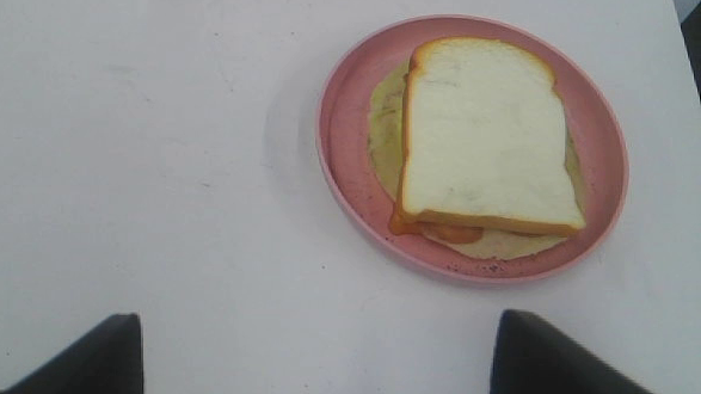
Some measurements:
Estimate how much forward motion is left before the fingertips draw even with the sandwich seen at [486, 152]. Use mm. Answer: About 256 mm.
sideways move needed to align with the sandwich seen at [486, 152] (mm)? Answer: Right by 110 mm.
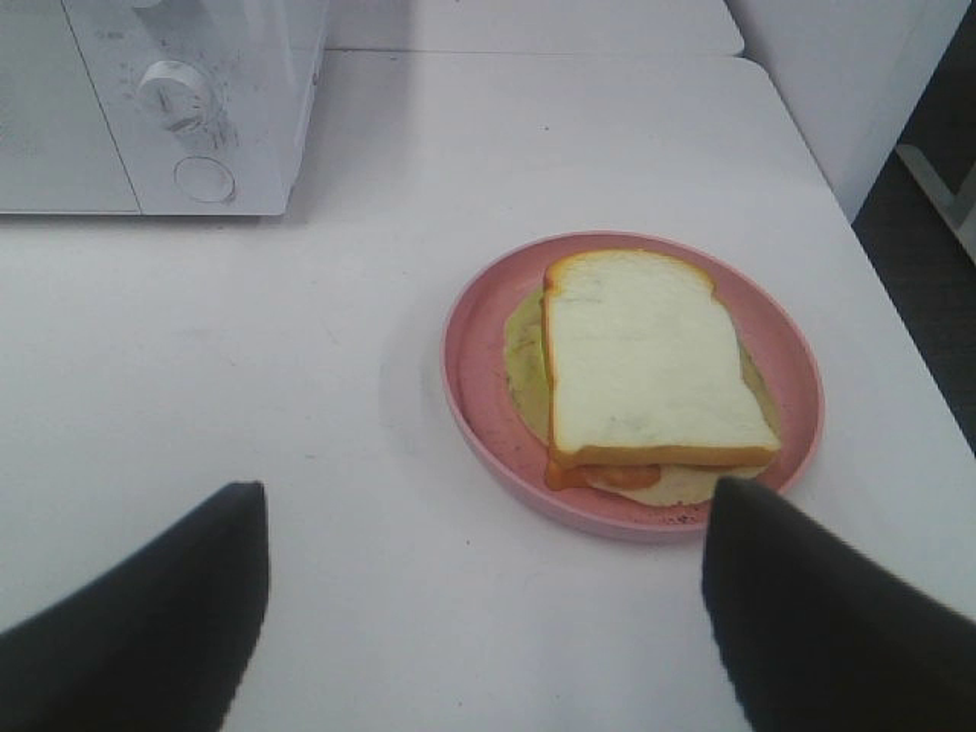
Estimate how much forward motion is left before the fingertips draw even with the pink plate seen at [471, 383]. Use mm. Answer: About 300 mm.
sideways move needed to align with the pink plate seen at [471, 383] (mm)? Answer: Left by 3 mm.
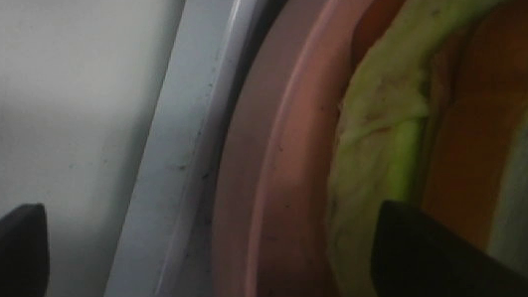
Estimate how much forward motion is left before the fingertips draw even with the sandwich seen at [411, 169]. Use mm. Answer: About 42 mm.
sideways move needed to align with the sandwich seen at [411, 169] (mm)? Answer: Right by 65 mm.
